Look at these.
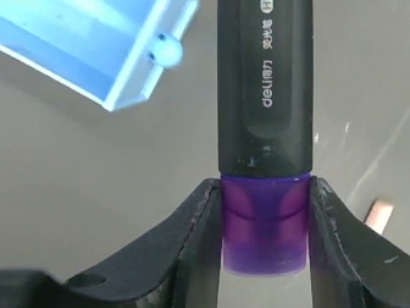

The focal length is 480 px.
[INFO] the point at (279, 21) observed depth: 12cm
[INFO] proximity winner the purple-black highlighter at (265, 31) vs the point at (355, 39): the purple-black highlighter at (265, 31)
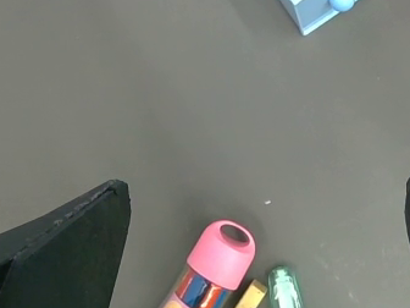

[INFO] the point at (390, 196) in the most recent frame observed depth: 36cm
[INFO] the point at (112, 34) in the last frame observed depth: 42cm
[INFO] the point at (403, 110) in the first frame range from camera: 30cm
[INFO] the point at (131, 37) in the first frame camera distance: 31cm
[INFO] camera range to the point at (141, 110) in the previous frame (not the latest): 31cm
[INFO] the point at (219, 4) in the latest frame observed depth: 40cm
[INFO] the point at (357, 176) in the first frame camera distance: 31cm
